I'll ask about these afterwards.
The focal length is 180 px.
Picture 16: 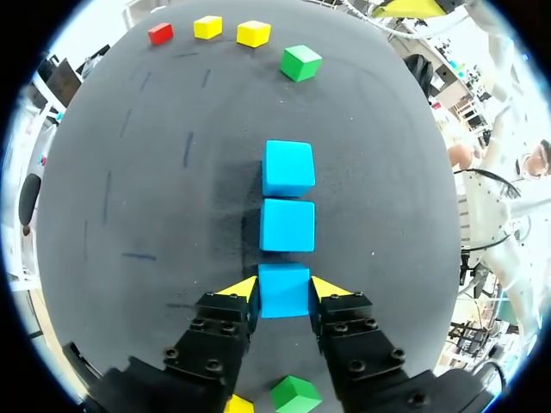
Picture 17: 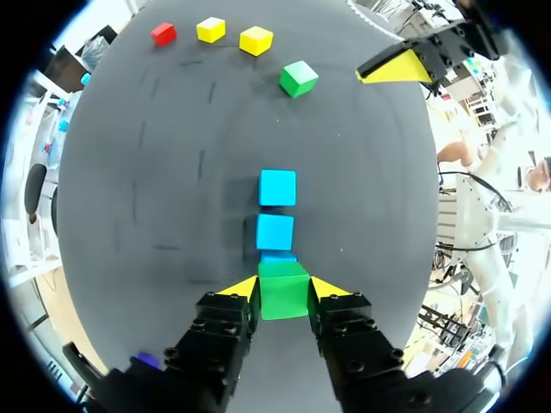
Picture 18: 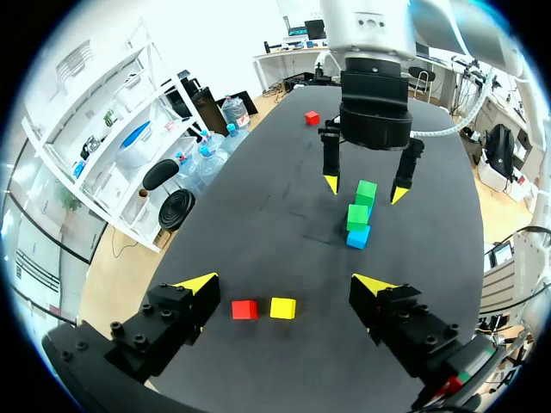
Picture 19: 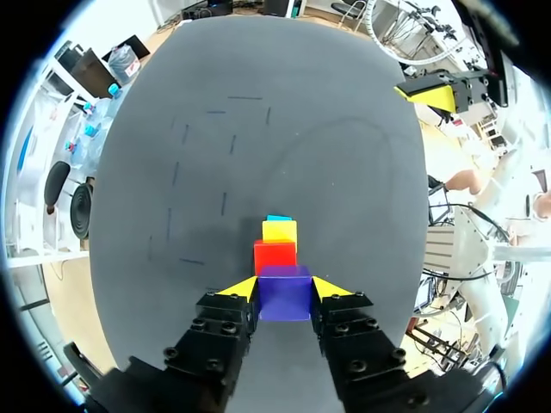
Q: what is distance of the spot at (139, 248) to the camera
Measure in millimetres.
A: 217
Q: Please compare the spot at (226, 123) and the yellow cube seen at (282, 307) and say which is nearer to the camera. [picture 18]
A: yellow cube seen at (282, 307)
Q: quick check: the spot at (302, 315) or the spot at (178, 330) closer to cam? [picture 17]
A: spot at (302, 315)
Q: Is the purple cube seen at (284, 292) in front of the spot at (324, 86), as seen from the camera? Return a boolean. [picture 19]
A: True
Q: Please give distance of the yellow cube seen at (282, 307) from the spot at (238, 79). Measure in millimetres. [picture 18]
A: 2837
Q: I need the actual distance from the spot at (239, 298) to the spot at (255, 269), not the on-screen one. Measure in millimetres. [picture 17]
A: 110
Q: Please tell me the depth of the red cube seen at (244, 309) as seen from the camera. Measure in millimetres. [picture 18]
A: 239
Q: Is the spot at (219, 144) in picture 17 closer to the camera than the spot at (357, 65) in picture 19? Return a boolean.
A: True
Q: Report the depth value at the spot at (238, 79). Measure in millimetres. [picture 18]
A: 2080
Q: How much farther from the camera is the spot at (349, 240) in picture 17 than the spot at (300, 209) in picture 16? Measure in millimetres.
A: 96
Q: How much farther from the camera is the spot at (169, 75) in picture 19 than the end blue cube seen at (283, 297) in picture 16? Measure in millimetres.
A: 143
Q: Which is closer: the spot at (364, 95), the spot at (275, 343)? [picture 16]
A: spot at (275, 343)
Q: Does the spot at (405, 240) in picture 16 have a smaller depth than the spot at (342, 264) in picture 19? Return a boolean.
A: True
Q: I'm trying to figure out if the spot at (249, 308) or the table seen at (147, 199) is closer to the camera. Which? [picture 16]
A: spot at (249, 308)
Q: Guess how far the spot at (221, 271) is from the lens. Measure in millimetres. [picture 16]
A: 118
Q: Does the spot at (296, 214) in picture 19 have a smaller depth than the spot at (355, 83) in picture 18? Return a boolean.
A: False
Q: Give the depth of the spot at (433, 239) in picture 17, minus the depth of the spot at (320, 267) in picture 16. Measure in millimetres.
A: 110
